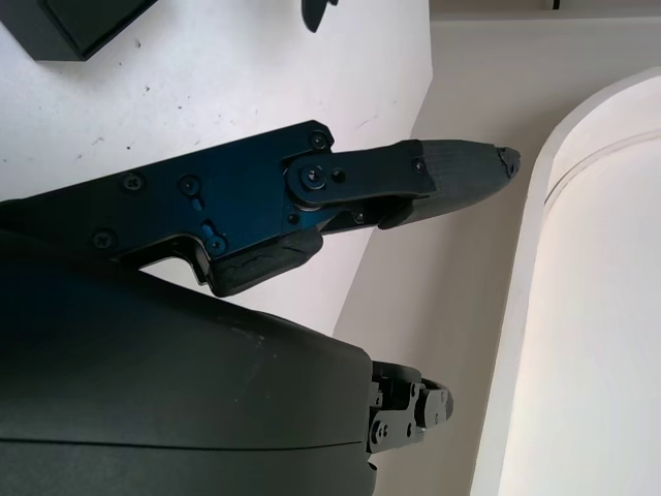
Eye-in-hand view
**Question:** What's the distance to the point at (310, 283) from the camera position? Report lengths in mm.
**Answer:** 577

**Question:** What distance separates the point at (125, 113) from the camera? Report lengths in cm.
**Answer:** 25.1

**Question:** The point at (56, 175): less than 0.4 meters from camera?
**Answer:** Yes

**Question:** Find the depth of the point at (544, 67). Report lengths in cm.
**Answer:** 106.1

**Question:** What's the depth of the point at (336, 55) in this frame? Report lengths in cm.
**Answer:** 49.8

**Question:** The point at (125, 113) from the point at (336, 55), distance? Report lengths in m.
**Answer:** 0.319

